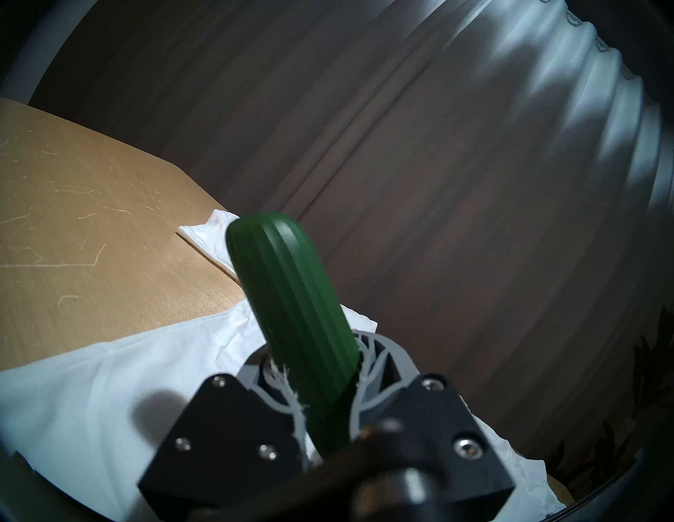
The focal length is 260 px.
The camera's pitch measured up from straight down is 84 deg.
